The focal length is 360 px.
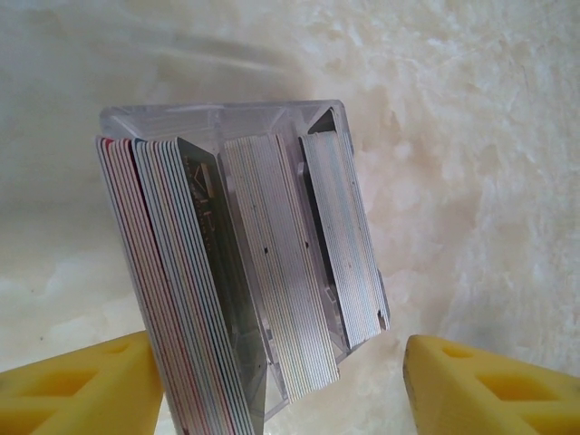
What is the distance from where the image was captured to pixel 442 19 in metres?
0.271

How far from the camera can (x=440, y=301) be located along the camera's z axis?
0.835 feet

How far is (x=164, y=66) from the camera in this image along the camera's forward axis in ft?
0.530

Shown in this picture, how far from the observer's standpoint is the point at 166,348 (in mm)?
78

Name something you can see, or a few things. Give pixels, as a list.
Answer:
- credit cards (195, 290)

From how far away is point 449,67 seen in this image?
0.892ft

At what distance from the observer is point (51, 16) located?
14.0cm

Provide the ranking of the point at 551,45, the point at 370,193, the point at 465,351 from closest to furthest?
1. the point at 465,351
2. the point at 370,193
3. the point at 551,45

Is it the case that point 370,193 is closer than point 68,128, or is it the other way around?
point 68,128

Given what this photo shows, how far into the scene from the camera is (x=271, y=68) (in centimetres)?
19.1

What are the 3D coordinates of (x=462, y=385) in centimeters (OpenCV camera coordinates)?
(3.3, 3.0, 6.5)

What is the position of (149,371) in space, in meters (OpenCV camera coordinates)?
(-0.031, 0.035, 0.082)

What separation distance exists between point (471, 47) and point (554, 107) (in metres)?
0.145

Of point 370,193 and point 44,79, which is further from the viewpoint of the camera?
point 370,193

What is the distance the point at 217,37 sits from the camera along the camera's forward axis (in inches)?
6.91

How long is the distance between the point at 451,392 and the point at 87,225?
13.8cm

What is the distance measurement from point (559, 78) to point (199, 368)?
18.19 inches

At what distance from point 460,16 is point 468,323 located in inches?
9.58
